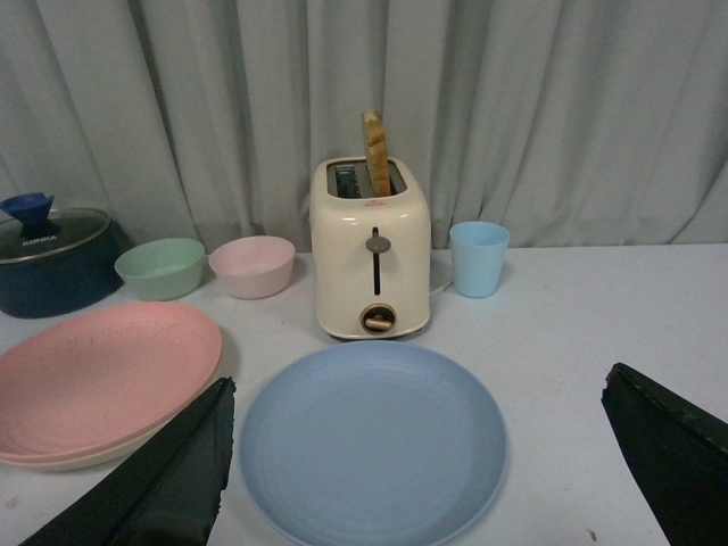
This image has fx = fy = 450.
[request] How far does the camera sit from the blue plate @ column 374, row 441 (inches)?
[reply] Approximately 15.5 inches.
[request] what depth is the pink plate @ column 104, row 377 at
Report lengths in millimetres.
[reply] 472 millimetres or so.
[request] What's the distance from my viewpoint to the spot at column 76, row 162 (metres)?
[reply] Somewhere near 0.624 metres.
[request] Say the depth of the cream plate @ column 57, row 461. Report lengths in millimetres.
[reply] It's roughly 356 millimetres from the lens.
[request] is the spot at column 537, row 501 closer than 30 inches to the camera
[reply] yes
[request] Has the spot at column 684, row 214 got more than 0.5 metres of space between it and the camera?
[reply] yes
